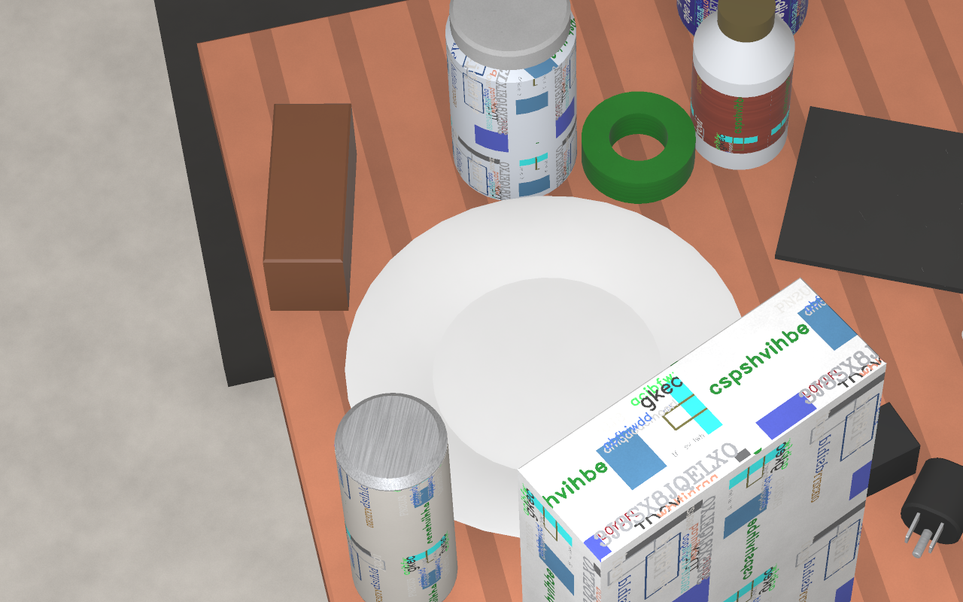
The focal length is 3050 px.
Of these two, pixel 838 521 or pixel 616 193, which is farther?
pixel 616 193

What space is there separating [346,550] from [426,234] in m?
0.187

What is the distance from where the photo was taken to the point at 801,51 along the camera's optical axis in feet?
5.600

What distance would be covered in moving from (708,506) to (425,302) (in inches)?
13.61

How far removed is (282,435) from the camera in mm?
2522

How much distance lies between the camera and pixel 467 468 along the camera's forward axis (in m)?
1.555

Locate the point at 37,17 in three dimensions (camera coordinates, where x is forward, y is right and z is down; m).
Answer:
(2.773, -0.403, -0.258)

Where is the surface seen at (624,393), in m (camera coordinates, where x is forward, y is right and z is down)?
(1.582, 0.074, 0.048)

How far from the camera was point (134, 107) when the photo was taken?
8.904 ft

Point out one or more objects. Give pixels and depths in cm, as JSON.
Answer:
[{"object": "bottle", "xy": [742, 83], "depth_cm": 160.0}, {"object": "can", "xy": [397, 500], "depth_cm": 141.7}]

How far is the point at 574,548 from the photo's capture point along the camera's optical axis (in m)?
1.287

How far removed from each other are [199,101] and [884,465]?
840 mm

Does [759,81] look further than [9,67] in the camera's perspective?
No

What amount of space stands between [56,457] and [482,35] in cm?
106.0

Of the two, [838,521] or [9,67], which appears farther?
[9,67]

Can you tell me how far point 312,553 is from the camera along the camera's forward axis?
8.071 ft

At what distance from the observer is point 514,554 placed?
1.537 metres

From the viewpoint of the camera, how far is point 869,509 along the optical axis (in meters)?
1.545
